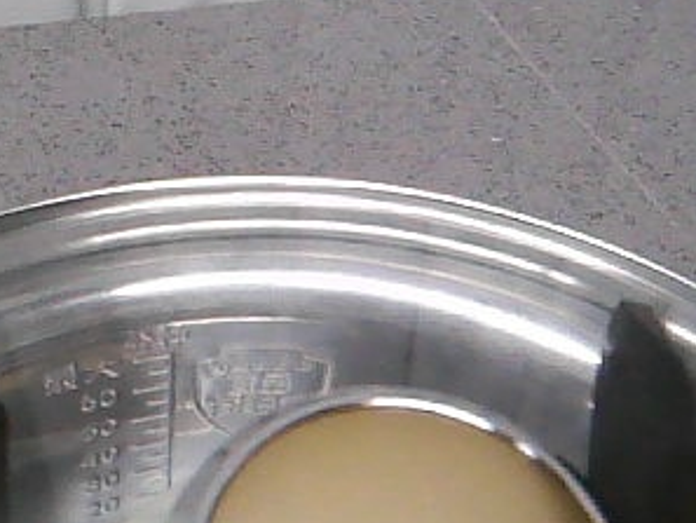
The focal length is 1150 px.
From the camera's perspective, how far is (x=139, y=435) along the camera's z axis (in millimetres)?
221

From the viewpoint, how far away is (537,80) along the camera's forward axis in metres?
0.52

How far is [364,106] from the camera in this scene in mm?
490

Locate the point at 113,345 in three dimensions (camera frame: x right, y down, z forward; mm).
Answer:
(-44, 16, 215)

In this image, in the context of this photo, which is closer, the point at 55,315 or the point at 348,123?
the point at 55,315

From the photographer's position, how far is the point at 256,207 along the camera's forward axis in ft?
0.71

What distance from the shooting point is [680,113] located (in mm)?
518

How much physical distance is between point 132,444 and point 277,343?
3.3 cm

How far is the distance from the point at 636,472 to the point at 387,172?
357 millimetres

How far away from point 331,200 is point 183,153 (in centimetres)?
24.2

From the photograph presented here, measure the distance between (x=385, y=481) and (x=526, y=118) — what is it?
41.1 centimetres

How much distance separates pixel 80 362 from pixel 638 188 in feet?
1.02

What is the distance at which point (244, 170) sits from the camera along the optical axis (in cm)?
44.9

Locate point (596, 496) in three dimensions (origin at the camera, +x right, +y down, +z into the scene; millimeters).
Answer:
(22, 21, 106)

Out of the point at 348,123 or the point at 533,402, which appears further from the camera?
the point at 348,123

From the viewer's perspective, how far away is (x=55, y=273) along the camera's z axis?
0.21 metres

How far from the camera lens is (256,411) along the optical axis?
0.23m

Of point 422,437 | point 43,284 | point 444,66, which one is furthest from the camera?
point 444,66

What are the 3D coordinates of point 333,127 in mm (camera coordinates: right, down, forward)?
(-6, -56, 477)

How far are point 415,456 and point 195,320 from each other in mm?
118

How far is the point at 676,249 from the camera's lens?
448 mm

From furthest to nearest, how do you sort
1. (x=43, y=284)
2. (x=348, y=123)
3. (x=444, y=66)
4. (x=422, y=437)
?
1. (x=444, y=66)
2. (x=348, y=123)
3. (x=43, y=284)
4. (x=422, y=437)
